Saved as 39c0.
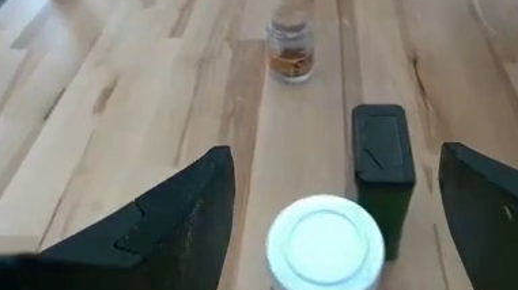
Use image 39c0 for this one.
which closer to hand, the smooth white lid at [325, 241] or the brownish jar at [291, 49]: the smooth white lid
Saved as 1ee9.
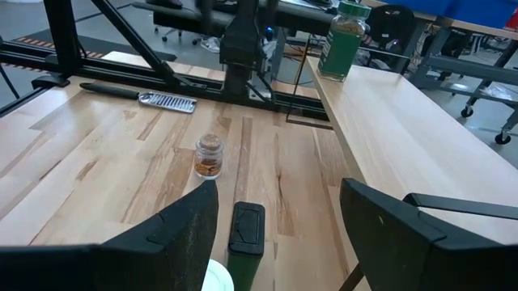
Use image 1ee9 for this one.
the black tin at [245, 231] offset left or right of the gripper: left: 21 mm
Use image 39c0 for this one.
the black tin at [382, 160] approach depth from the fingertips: 105 mm
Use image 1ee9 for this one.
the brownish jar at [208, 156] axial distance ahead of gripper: 251 mm
